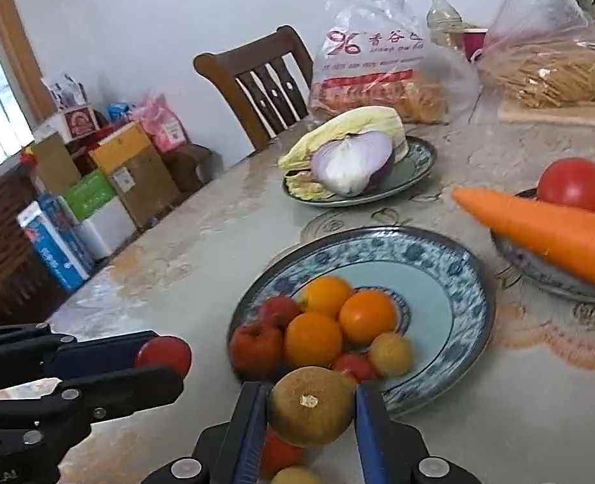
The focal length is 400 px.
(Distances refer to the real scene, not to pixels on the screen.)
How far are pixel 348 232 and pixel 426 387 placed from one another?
159mm

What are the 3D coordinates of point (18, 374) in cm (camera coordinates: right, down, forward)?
(-13.4, 5.8, 14.7)

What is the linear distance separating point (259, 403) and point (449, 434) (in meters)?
0.124

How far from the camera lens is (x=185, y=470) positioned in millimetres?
71

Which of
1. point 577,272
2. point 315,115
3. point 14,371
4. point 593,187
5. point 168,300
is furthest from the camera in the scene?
point 315,115

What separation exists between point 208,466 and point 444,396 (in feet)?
0.525

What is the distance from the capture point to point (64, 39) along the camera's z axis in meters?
1.776

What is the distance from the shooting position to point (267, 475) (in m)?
0.172

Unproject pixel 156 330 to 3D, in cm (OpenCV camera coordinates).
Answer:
(-12.4, 7.5, 32.6)

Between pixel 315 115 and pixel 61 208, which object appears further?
pixel 61 208

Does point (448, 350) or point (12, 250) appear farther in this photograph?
point (12, 250)

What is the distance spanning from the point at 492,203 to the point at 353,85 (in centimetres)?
39.4

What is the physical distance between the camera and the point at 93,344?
0.532 ft

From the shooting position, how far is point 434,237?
283 millimetres

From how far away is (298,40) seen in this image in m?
1.066

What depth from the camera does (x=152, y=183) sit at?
179.3 centimetres

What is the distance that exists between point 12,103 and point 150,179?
3.494ft

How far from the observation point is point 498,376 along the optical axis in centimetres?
19.0

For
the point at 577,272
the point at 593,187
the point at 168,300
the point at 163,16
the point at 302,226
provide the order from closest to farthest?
the point at 577,272 → the point at 593,187 → the point at 168,300 → the point at 302,226 → the point at 163,16

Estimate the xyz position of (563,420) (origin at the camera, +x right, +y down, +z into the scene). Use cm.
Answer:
(13.6, 8.7, 15.3)

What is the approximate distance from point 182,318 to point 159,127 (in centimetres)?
169.6

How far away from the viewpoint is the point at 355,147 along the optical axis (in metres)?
0.390

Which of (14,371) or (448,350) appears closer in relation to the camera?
(14,371)
